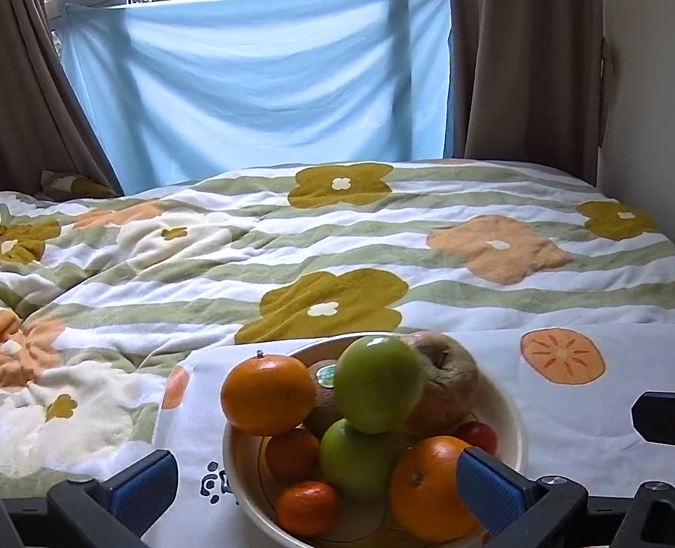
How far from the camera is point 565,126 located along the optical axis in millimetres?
1475

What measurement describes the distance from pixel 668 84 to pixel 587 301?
817mm

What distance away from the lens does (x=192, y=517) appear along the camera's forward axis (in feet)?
0.894

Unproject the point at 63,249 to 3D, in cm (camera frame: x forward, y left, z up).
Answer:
(100.8, 65.5, 8.1)

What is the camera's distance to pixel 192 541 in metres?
0.257

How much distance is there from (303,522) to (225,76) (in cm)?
153.8

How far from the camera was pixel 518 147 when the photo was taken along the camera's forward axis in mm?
1517

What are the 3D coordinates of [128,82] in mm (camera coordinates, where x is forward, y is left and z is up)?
(1446, 710, 696)

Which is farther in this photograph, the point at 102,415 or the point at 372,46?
the point at 372,46

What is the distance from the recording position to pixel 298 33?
1448 millimetres

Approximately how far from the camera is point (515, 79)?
138.6cm

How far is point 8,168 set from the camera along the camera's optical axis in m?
1.392

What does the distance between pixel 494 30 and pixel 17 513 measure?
158.2 centimetres

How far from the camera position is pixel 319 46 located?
4.850 ft

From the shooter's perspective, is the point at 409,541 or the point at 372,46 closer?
the point at 409,541

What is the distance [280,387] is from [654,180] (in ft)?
4.557

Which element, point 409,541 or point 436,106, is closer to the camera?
point 409,541

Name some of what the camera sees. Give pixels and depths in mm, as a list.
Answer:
- wrinkled brown apple (443, 384): 290 mm
- cream ceramic bowl (510, 409): 304 mm
- white fruit-printed cloth (599, 435): 317 mm
- large green apple (377, 384): 254 mm
- big orange (268, 394): 281 mm
- striped floral quilt (357, 251): 949 mm
